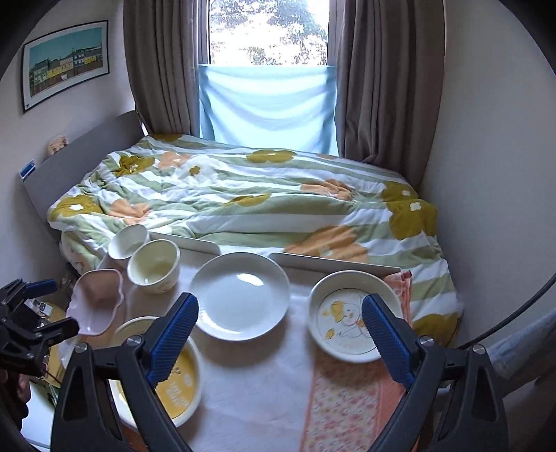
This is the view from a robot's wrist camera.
I'm wondering how far the small duck dish at (347, 320) is from the white plate at (239, 296). Answer: About 19.8 cm.
Find the distance between the spot at pixel (310, 142) and the camera. Answer: About 142.1 cm.
How far do you reckon the spot at pixel (130, 185) is from the spot at pixel (145, 141)? Answer: About 55.5 cm.
The spot at pixel (145, 141) further away than the white plate at (239, 296)? Return a boolean. Answer: True
